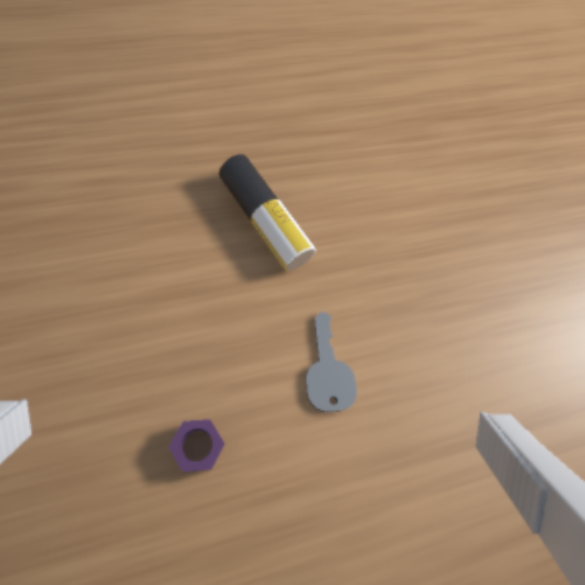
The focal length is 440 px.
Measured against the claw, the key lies right.
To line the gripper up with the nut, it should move 1 inch left and 2 inches down.
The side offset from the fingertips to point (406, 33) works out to 3 inches right.
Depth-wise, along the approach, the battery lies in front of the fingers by 5 inches.
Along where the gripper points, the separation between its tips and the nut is 3 inches.
